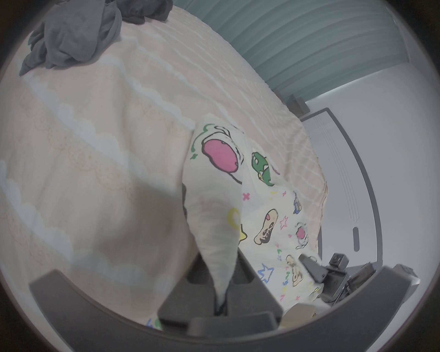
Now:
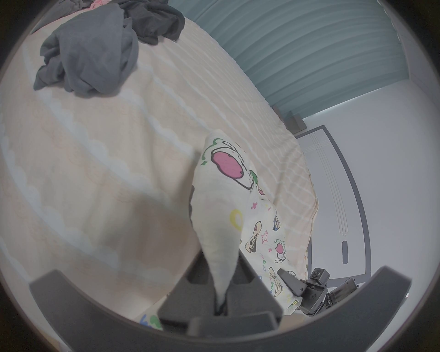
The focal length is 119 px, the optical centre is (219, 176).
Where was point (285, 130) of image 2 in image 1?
[288, 112]
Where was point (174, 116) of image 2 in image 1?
[159, 78]
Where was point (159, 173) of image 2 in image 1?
[133, 134]
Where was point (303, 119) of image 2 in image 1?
[306, 102]
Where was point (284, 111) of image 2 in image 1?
[285, 95]
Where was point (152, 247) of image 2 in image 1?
[118, 236]
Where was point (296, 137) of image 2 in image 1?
[300, 120]
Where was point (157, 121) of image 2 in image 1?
[137, 81]
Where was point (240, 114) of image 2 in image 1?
[239, 88]
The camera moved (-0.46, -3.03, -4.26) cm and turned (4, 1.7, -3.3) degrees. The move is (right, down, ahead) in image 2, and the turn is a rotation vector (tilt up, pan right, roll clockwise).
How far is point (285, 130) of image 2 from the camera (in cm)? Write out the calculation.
In image 1: (288, 112)
Lens distortion: too large to triangulate
Depth by eye ≈ 82.6 cm
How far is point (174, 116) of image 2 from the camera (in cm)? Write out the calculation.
In image 1: (159, 78)
Lens distortion: too large to triangulate
Depth by eye ≈ 16.3 cm
